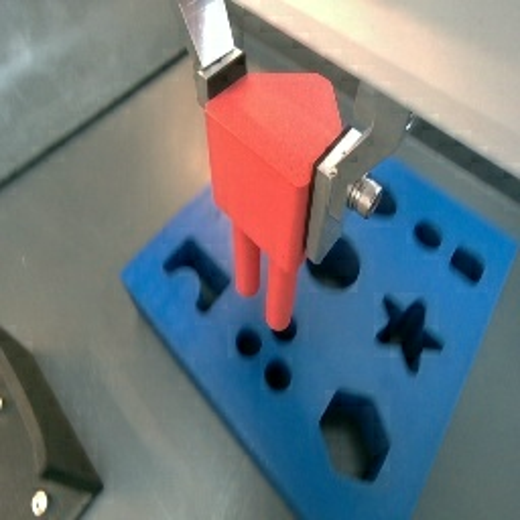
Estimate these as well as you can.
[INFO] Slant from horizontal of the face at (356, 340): 1 degree
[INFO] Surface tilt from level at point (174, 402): 0 degrees
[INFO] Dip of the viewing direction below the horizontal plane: 56 degrees
